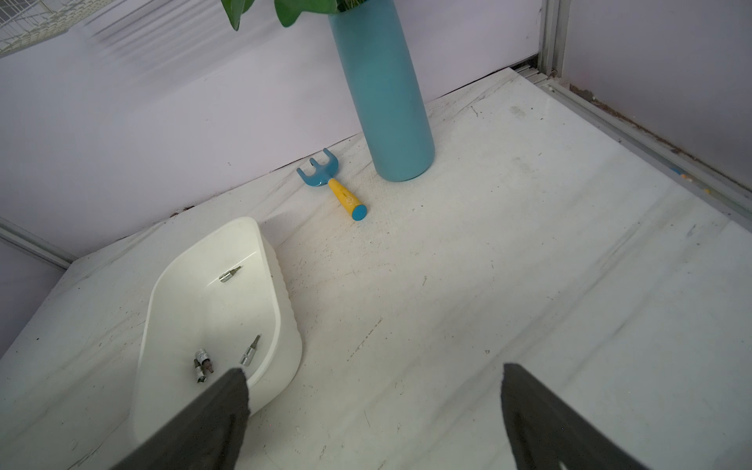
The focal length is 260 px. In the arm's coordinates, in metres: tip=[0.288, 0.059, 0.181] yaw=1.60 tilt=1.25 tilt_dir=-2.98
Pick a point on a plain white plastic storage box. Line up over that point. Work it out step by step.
Plain white plastic storage box: pixel (207, 314)
Spot straight below the gripper: (448, 445)
Error right in the image ≈ -0.317 m
Error up in the image ≈ 0.148 m
Image right, in the arm's axes = (cos(yaw), sin(yaw)) = (cos(1.60), sin(1.60)) = (-0.029, 1.000)
Image up, in the arm's axes = (-sin(yaw), cos(yaw)) = (-1.000, -0.029)
Move = error right × image right + error up × image up = -0.317 × (-0.029, 1.000) + 0.148 × (-1.000, -0.029) = (-0.139, -0.321) m
Target = tip + move = (0.288, 0.059) + (-0.139, -0.321) = (0.149, -0.262) m
Length of the move = √((-0.139)² + (-0.321)²) = 0.350 m
Already lined up (within 0.02 m)? 0.350 ≥ 0.02, so no
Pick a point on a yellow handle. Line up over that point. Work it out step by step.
Yellow handle: pixel (351, 203)
Spot straight below the gripper: (448, 445)
Error right in the image ≈ -0.087 m
Error up in the image ≈ 0.265 m
Image right, in the arm's axes = (cos(yaw), sin(yaw)) = (cos(1.60), sin(1.60)) = (-0.029, 1.000)
Image up, in the arm's axes = (-sin(yaw), cos(yaw)) = (-1.000, -0.029)
Move = error right × image right + error up × image up = -0.087 × (-0.029, 1.000) + 0.265 × (-1.000, -0.029) = (-0.262, -0.095) m
Target = tip + move = (0.288, 0.059) + (-0.262, -0.095) = (0.026, -0.036) m
Length of the move = √((-0.262)² + (-0.095)²) = 0.279 m
Already lined up (within 0.02 m)? 0.279 ≥ 0.02, so no
